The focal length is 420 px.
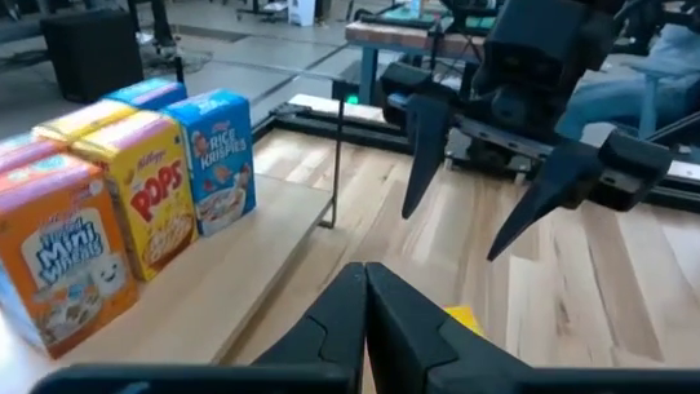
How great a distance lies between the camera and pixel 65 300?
271 millimetres

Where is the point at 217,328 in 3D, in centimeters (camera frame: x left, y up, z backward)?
(10.3, -10.2, -31.5)

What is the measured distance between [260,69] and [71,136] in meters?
3.556

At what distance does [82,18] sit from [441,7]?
2643 millimetres

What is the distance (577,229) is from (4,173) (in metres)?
0.597

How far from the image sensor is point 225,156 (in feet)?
1.260

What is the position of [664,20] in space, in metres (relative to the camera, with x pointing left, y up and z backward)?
(-1.150, 0.647, -1.596)

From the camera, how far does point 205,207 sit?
386 mm

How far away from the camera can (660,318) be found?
0.425m

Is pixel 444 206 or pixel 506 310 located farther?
pixel 444 206

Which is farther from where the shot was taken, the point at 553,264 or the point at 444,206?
the point at 444,206

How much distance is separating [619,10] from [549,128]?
7.7 centimetres

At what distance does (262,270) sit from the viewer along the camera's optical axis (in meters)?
0.375

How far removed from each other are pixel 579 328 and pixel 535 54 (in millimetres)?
285

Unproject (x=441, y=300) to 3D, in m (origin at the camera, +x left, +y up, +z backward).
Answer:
(-0.091, -0.104, -0.422)

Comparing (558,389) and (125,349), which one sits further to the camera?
(125,349)

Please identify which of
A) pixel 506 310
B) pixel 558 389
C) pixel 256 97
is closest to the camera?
pixel 558 389

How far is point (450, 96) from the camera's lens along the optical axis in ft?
0.963

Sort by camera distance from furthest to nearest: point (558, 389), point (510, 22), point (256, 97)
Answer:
point (256, 97)
point (510, 22)
point (558, 389)

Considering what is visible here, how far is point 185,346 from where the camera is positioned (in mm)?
298

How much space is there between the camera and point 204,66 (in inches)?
142.40

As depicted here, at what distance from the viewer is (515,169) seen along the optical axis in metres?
0.647

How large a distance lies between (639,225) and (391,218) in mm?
337
